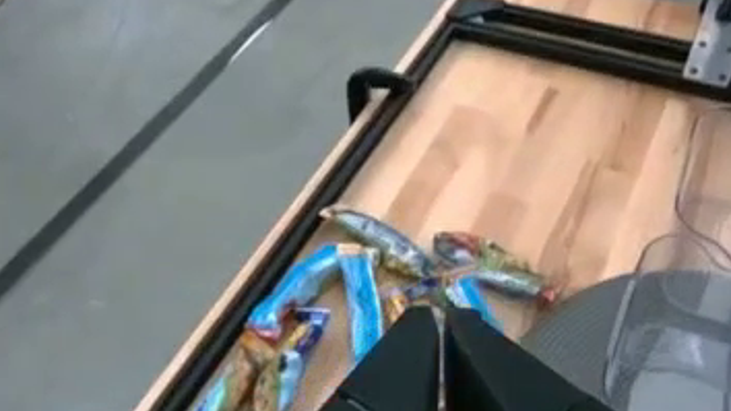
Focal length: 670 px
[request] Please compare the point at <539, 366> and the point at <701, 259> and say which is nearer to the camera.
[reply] the point at <539, 366>
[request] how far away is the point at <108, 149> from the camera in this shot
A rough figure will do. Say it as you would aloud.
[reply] two thousand fifty-six millimetres
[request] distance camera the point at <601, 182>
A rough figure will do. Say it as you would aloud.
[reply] six hundred eighty-six millimetres
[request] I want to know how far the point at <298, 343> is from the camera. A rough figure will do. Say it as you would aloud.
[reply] five hundred sixty-eight millimetres
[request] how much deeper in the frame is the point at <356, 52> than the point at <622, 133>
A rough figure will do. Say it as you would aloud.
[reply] one thousand five hundred nineteen millimetres
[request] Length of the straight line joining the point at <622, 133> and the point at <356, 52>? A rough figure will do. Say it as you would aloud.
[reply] one thousand six hundred nine millimetres
